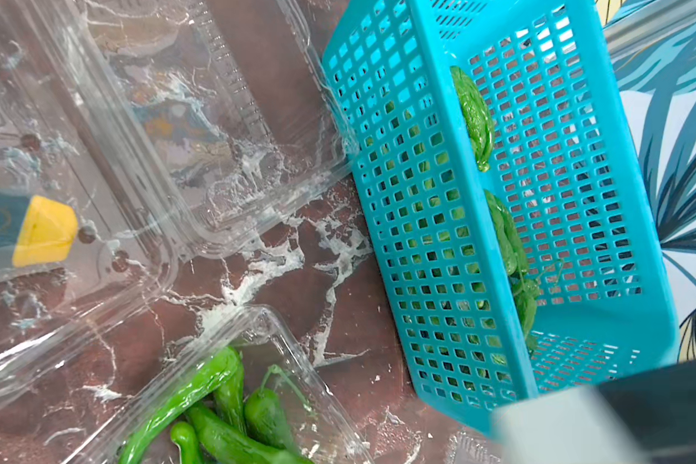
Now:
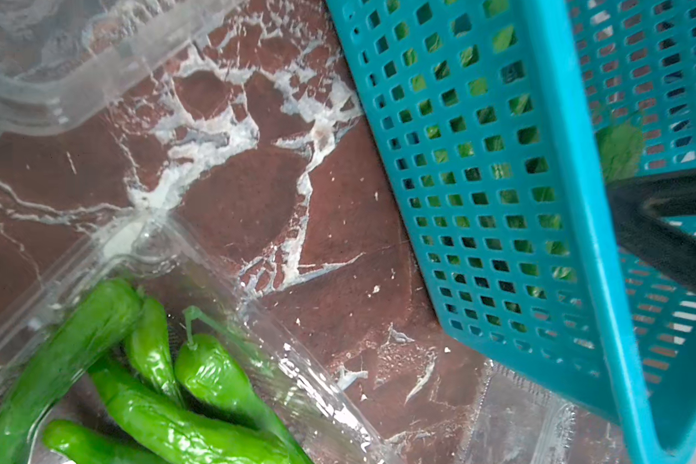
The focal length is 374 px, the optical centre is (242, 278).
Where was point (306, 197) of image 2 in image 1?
[331, 304]
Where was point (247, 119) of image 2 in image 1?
[298, 249]
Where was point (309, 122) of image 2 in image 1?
[336, 254]
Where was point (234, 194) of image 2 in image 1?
[286, 297]
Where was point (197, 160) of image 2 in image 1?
[265, 272]
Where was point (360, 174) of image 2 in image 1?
[368, 293]
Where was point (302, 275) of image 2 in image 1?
[326, 360]
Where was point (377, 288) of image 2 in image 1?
[378, 378]
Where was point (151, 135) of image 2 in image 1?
[239, 254]
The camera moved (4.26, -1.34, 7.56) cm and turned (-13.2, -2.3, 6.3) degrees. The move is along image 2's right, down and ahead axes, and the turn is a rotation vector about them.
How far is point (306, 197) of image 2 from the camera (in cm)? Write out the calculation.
In image 1: (331, 304)
Lens distortion: small
With the camera's turn undone = (331, 304) rotated by (13.2, 2.3, -6.3) degrees = (346, 206)
Disparity in x = 346 - 306 = 40 px
Pixels from centre = 346 - 242 = 104 px
Depth = (focal length * move right - pixels from centre * move ahead) / disparity = (374 * 4.26 - 104 * 7.56) / 40 = (1593.24 - 786.24) / 40 = 807 / 40 = 20.2 cm
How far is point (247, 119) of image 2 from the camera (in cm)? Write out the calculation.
In image 1: (298, 249)
Lens distortion: small, but non-square pixels can throw off triangulation
Estimated depth ~ 18.1 cm
